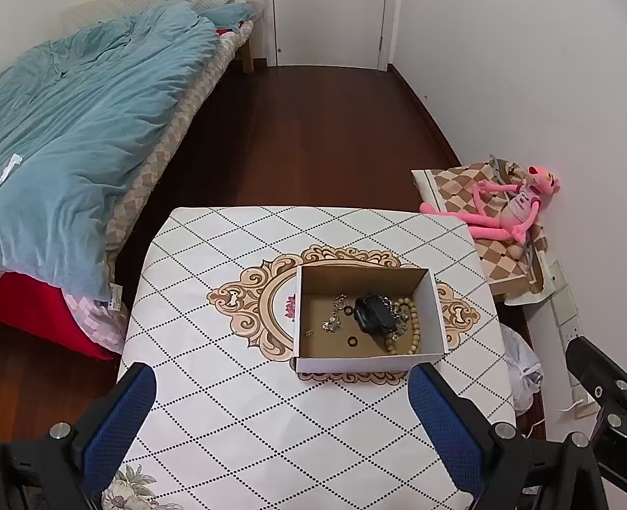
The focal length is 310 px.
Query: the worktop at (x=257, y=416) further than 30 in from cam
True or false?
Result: false
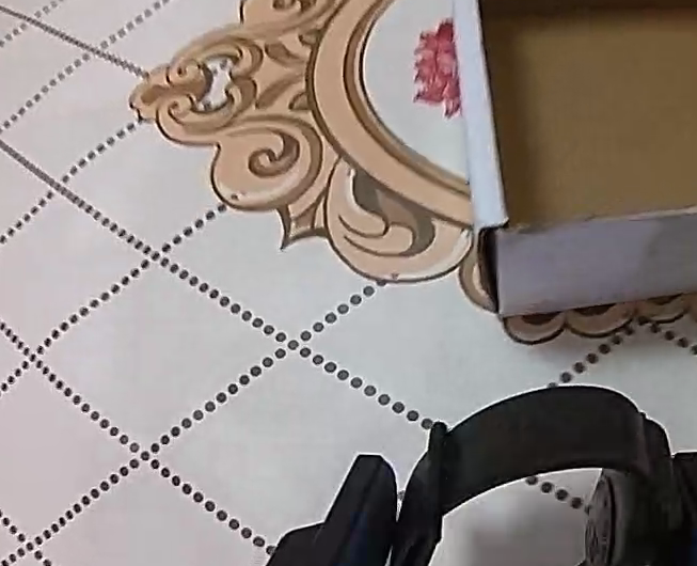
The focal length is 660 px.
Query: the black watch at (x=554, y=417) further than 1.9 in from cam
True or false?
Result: true
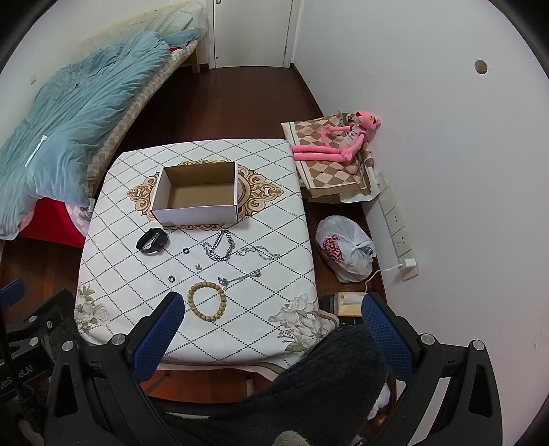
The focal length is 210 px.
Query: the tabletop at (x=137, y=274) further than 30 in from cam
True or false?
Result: false
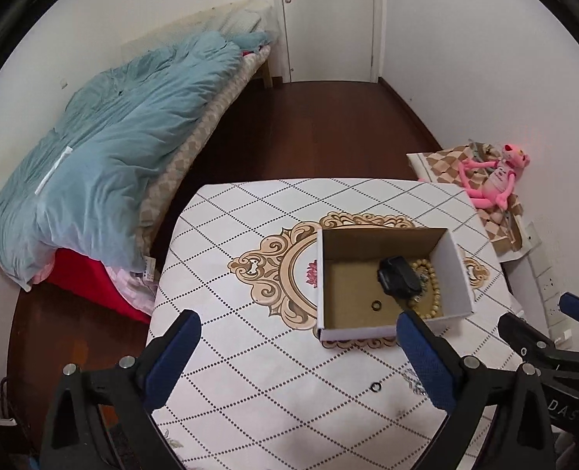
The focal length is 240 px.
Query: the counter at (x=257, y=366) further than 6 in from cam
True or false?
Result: true
